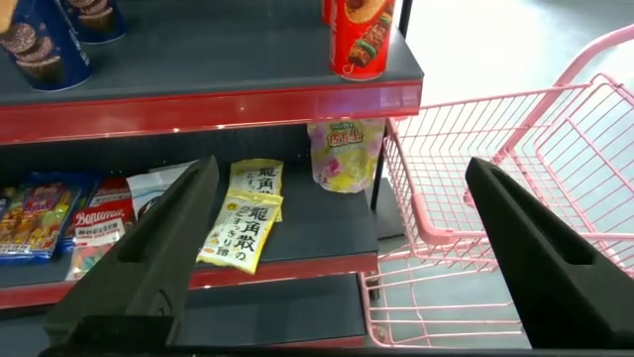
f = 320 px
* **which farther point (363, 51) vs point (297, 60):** Point (297, 60)
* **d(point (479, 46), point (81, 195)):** 2.353 m
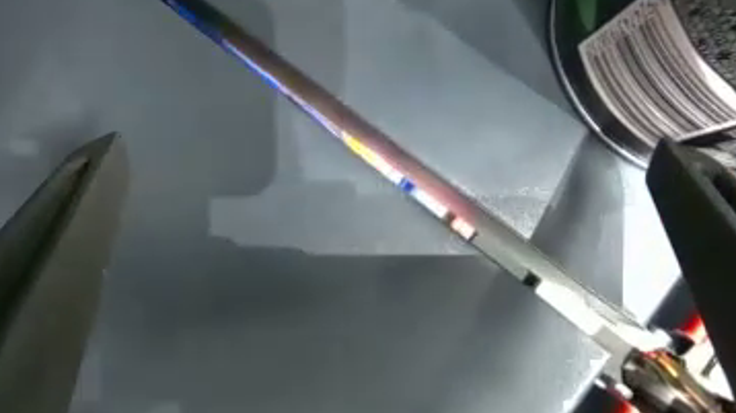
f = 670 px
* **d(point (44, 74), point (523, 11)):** 0.107 m
